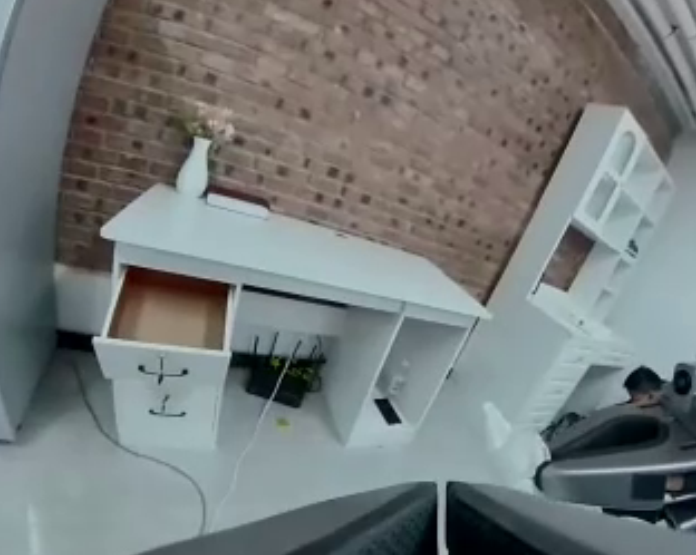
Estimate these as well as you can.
What distance is the white bench at pixel [333, 257] from the camera at? Use m. Estimated at 1.29 meters.
Distance of the spot at pixel [648, 308] from the lens? Use m. Approximately 2.02 meters.
Of the two, the spot at pixel [536, 384] and the spot at pixel [199, 420], which is closest to the camera? The spot at pixel [199, 420] is closer.
